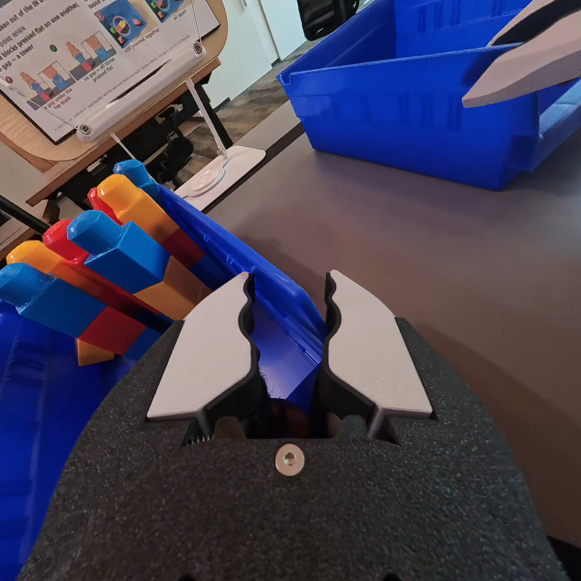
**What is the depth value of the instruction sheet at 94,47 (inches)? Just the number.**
12.0

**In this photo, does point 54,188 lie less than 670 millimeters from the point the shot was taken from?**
No.

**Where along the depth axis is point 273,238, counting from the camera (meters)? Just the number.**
0.294

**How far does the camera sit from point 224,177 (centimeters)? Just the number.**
45.3

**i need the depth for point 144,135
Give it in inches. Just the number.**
53.7

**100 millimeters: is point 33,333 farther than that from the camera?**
Yes.

